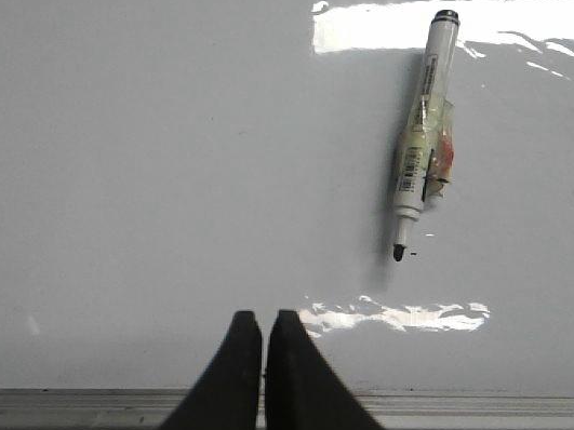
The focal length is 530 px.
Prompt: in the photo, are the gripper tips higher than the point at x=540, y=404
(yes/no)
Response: yes

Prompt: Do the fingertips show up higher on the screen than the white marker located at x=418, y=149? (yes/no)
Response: no

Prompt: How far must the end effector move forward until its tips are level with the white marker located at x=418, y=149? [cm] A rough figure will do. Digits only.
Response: 16

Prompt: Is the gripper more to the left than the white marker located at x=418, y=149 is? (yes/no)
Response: yes

